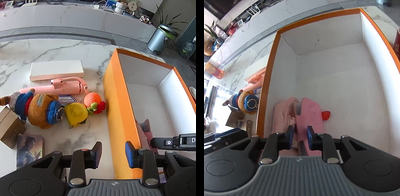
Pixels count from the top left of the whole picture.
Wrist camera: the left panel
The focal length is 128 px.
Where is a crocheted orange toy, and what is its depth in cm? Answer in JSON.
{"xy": [93, 102], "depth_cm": 28.5}
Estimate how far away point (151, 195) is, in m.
0.048
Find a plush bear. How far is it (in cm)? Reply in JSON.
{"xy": [36, 109], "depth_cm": 21.1}
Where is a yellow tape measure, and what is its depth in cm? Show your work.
Pixel: (75, 113)
Endpoints: (66, 117), (87, 110)
Apparent size = √((87 - 66)² + (117 - 110)²) = 22 px
Actual size ≈ 5.0 cm
Depth = focal length · actual size / apparent size = 128 · 5.0 / 22 = 29.1 cm
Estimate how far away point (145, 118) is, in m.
0.363
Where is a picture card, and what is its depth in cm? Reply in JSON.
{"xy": [29, 149], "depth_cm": 19.5}
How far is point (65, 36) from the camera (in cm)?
113.8
